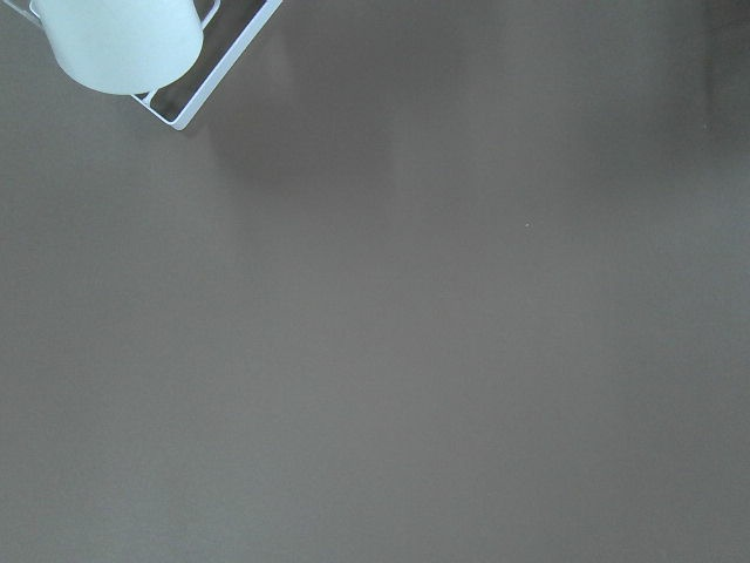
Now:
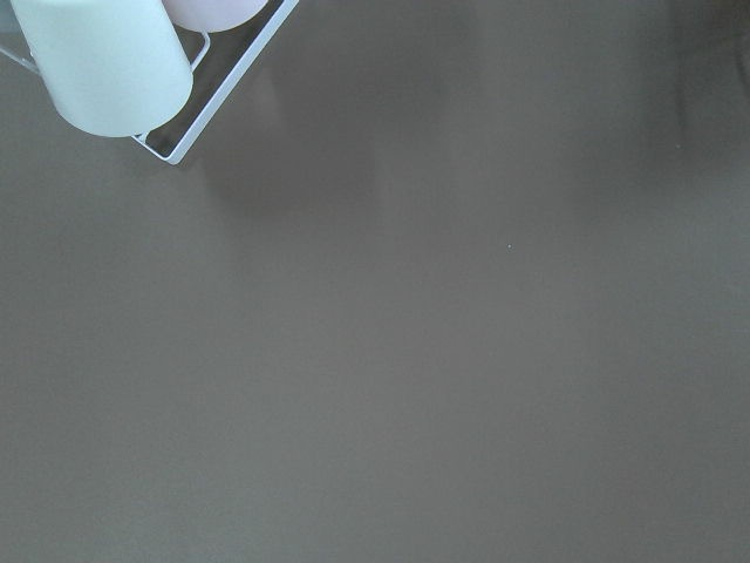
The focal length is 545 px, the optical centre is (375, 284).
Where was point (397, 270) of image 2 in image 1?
[410, 247]
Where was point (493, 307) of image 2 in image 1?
[508, 288]
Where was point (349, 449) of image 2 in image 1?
[354, 430]
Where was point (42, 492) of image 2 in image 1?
[36, 465]
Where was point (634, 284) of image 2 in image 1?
[654, 268]
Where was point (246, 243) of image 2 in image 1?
[253, 214]
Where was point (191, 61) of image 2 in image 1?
[202, 18]
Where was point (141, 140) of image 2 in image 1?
[145, 102]
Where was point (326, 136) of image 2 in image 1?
[339, 105]
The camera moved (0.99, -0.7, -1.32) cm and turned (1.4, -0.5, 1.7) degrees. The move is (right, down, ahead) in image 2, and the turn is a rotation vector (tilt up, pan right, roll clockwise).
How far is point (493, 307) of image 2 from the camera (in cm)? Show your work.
Match in image 1: (508, 288)
Lens distortion: small
With the camera's turn undone = (508, 288) rotated by (-1.4, 0.5, -1.7) degrees = (513, 297)
Shift in x = 513 − 493 = 20 px
Pixels from centre = 513 − 375 = 138 px
Depth = (focal length × move right − pixels from centre × move ahead) / shift = (545 × 0.99 − 138 × (-1.32)) / 20 = (539.55 − (-182.16)) / 20 = 721.71 / 20 = 36.1 cm
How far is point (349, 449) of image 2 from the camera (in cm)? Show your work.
Match in image 1: (354, 430)
Lens distortion: small
With the camera's turn undone = (354, 430) rotated by (-1.4, 0.5, -1.7) degrees = (363, 445)
Shift in x = 363 − 349 = 14 px
Pixels from centre = 363 − 375 = -12 px
Depth = (focal length × move right − pixels from centre × move ahead) / shift = (545 × 0.99 − (-12) × (-1.32)) / 14 = (539.55 − 15.84) / 14 = 523.71 / 14 = 37.4 cm
